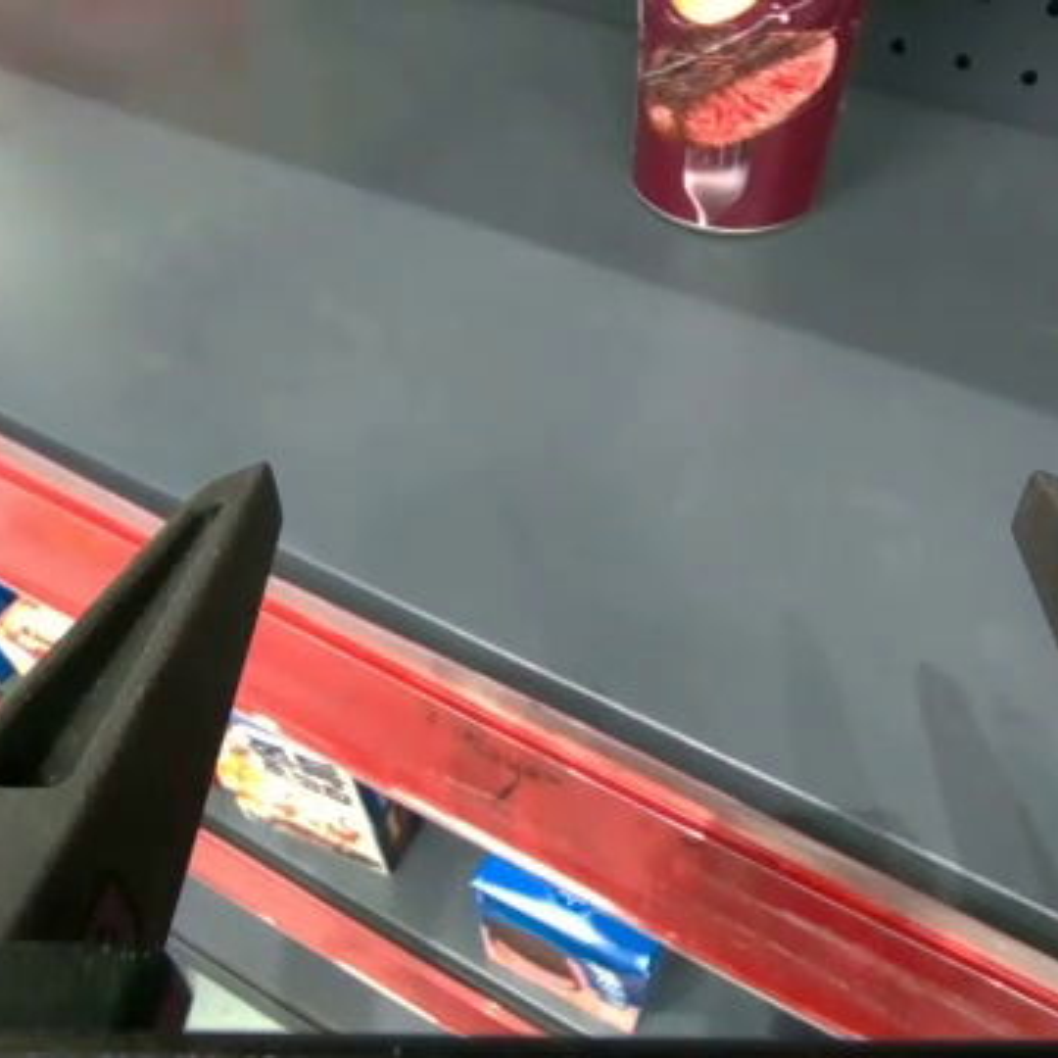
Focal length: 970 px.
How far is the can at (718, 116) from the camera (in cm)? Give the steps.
True span ≈ 5.9 cm
Edge pixels: (636, 116), (836, 116)
Span in pixels = 836 − 636 = 200 px
Distance = focal length × true span ÷ span in pixels = 970 × 5.9 ÷ 200 = 28.6 cm
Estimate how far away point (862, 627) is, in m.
0.22
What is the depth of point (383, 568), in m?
0.23
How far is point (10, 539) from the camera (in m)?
0.26
